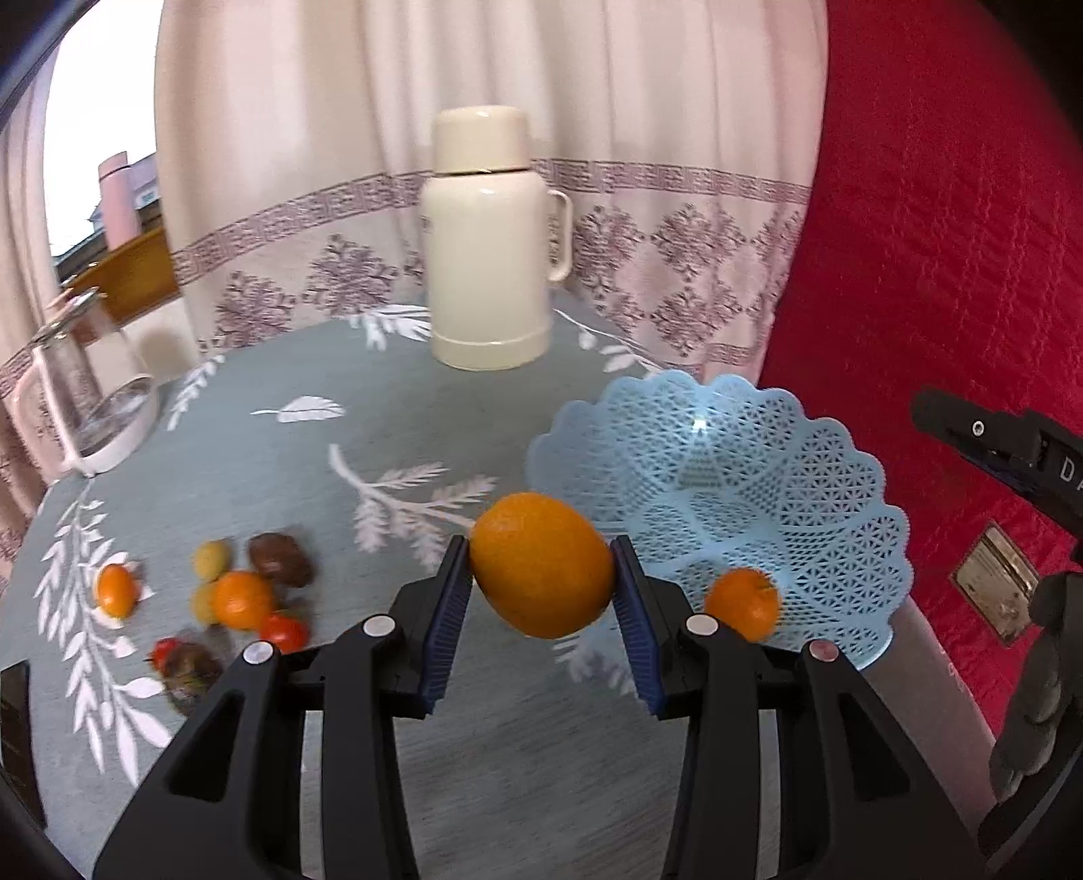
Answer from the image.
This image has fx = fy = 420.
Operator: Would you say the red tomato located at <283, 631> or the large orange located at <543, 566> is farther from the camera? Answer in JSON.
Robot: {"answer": "red tomato"}
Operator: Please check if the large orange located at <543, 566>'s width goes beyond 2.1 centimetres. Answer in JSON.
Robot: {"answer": true}
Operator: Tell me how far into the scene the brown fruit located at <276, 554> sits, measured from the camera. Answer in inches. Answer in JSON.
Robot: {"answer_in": 7.5}
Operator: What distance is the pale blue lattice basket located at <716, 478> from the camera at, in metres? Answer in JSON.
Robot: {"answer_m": 0.263}
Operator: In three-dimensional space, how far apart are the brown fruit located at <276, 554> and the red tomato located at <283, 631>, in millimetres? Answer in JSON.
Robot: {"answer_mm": 45}
